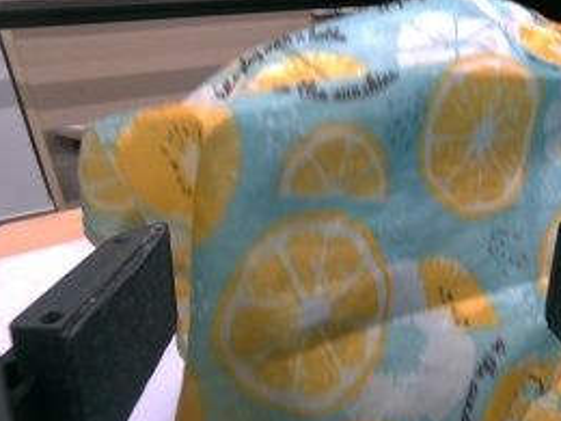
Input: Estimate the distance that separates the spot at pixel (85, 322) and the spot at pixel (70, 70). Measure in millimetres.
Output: 1473mm
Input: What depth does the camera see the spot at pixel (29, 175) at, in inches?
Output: 56.1in
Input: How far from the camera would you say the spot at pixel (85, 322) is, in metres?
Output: 0.068m
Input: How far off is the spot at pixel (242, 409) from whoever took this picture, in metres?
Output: 0.103m
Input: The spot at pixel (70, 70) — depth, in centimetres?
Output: 136.6cm
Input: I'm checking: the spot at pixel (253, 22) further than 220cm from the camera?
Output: No
